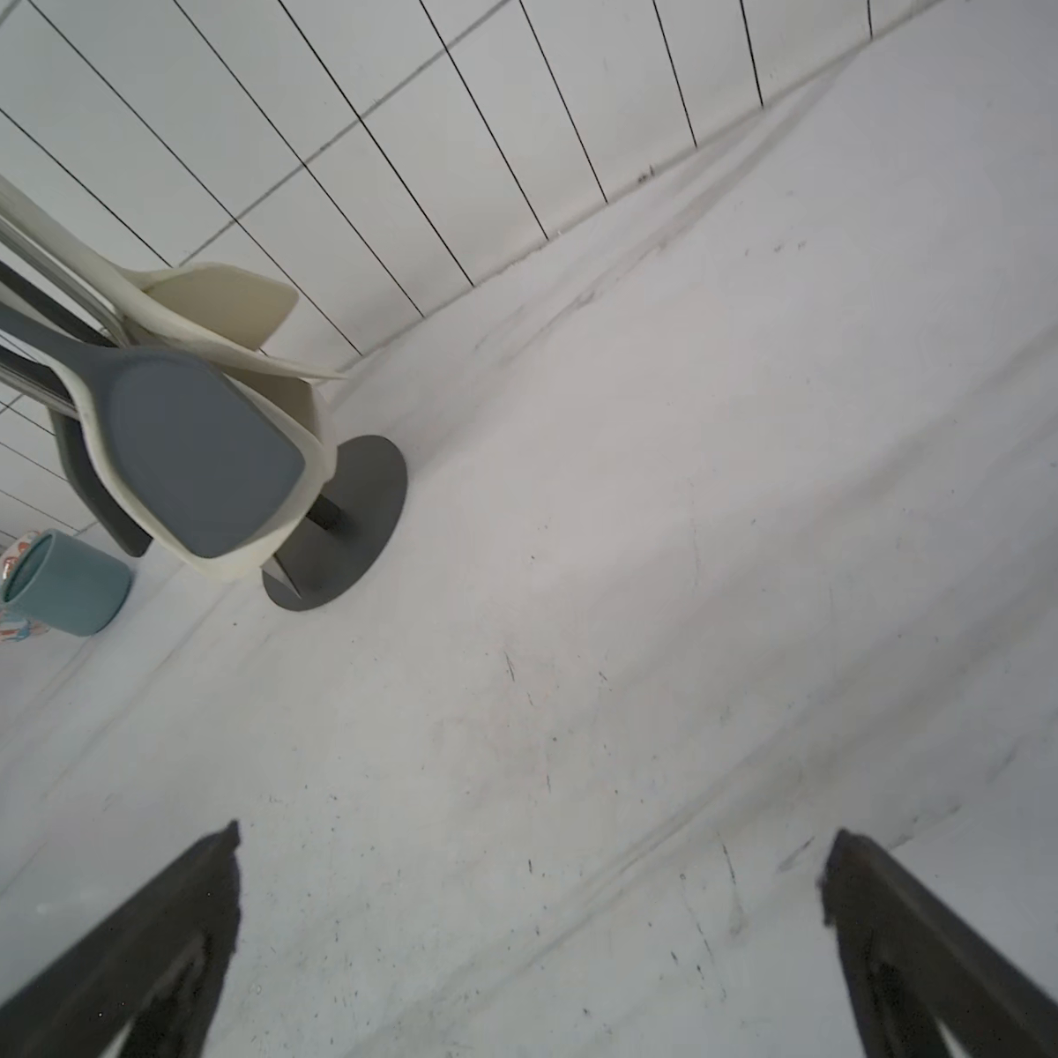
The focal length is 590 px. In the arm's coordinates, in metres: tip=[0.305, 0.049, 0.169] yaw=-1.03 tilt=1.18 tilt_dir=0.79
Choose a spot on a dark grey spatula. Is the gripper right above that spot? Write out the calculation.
Dark grey spatula: at (204, 460)
Where the gripper would land: (762, 943)
Gap right in the picture ≈ -0.198 m
Gap up in the picture ≈ 0.183 m
Picture right, in the arm's axes = (cos(yaw), sin(yaw)) = (cos(-1.03), sin(-1.03)) = (0.515, -0.857)
Picture up, in the arm's axes = (-sin(yaw), cos(yaw)) = (0.857, 0.515)
Move = gap right · picture right + gap up · picture up = -0.198 · (0.515, -0.857) + 0.183 · (0.857, 0.515) = (0.055, 0.264) m
Goal = tip + move = (0.305, 0.049) + (0.055, 0.264) = (0.360, 0.313) m
Length of the move = √(0.055² + 0.264²) = 0.270 m
Lined up (within 0.02 m)? 0.270 ≥ 0.02, so no
